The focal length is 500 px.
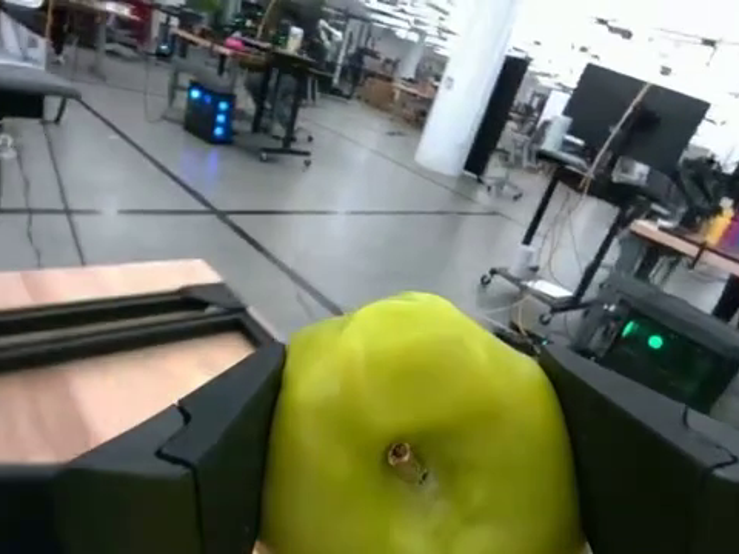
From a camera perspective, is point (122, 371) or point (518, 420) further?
point (122, 371)

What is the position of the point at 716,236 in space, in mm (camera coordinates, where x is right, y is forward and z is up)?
(1788, 2583, 210)

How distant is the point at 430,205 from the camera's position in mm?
5098

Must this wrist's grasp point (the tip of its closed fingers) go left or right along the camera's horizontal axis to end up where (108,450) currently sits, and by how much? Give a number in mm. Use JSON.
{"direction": "left", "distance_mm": 42}

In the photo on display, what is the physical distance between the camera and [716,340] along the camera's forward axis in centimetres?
231.5

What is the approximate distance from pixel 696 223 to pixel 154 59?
18.268ft

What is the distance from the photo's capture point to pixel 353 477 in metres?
0.08

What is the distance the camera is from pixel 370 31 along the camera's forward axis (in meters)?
5.98

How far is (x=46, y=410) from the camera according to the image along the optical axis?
0.41 m

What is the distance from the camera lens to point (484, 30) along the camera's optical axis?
5.06m

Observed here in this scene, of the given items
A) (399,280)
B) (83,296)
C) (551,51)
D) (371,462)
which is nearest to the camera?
(371,462)

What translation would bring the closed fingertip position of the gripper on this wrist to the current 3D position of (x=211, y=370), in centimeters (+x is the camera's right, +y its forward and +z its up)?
(-17.3, 40.8, -7.7)

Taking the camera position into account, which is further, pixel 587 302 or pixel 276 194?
pixel 276 194

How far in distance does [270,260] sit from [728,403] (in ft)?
8.84

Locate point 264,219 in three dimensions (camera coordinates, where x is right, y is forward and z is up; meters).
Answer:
(-0.725, 3.458, 0.396)

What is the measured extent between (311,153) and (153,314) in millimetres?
5184

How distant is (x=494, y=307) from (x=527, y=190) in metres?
2.97

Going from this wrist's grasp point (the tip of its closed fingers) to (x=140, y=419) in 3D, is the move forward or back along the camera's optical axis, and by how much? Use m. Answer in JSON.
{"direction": "forward", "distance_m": 0.320}

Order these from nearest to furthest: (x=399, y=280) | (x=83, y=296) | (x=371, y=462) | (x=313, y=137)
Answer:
(x=371, y=462)
(x=83, y=296)
(x=399, y=280)
(x=313, y=137)

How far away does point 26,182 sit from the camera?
2884 mm

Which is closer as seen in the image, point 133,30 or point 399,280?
point 399,280

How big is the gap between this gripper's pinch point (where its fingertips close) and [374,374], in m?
0.03

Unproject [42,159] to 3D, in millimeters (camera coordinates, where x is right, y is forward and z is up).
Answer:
(-2153, 3264, 775)

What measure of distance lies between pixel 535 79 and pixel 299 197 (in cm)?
306.2

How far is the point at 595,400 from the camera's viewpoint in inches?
3.25

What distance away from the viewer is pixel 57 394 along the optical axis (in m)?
0.42

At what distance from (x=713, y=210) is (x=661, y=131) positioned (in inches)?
20.56
